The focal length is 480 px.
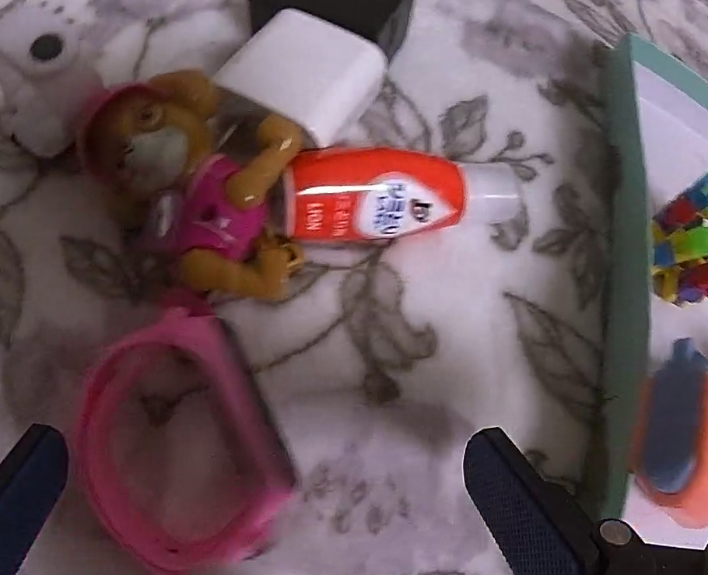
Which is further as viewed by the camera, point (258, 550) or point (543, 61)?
point (543, 61)

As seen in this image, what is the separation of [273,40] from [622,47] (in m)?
0.149

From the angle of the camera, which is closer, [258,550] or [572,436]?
[258,550]

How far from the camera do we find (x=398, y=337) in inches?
5.34

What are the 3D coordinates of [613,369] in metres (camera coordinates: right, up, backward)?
(0.081, -0.025, -0.131)

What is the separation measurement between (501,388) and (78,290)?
12.8 cm

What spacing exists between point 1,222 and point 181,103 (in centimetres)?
7.5

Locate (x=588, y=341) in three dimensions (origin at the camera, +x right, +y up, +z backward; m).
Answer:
(0.080, -0.018, -0.147)

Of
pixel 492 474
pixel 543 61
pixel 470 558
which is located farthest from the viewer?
pixel 543 61

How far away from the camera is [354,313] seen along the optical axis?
136 mm

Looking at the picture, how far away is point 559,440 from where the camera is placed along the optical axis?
0.441 feet

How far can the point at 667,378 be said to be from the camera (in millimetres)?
104

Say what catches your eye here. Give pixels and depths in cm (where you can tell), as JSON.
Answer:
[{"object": "white charger block", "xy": [303, 69], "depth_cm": 13.0}, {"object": "pink watch band", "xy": [174, 441]}, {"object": "orange-and-blue toy", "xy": [681, 441]}, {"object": "teal-rimmed white tray", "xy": [623, 246], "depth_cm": 14.5}, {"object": "white round gadget", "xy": [42, 83], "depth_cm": 9.7}, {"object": "orange-and-white tube", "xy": [378, 199], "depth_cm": 12.5}]

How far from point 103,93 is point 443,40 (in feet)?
0.448

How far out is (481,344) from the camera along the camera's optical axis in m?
0.140

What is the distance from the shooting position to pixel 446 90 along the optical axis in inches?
6.67

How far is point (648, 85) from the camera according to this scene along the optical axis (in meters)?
0.185

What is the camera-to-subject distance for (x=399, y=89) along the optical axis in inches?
6.52
